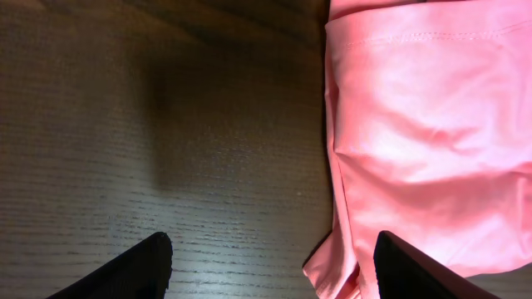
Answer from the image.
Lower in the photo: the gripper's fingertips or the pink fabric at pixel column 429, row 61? In the photo, the gripper's fingertips appear lower than the pink fabric at pixel column 429, row 61.
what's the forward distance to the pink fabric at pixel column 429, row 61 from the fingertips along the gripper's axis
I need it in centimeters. Still 8.8 centimeters.
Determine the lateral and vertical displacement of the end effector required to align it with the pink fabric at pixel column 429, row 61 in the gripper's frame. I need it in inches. Shift 3.6 inches to the right and 2.0 inches up.
